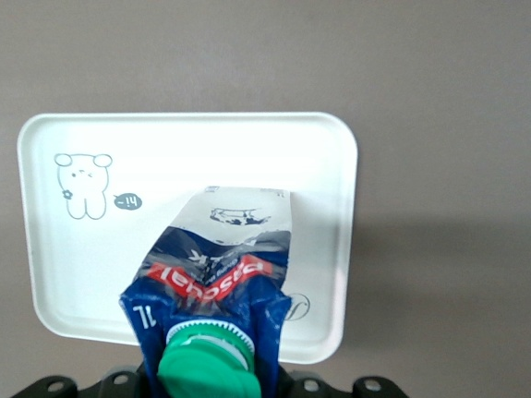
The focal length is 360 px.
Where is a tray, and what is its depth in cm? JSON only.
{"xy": [309, 167], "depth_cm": 29.7}
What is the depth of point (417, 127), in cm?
28.3
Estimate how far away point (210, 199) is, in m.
0.269
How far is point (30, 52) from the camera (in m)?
0.329
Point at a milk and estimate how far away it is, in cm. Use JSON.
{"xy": [218, 305], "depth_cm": 12.6}
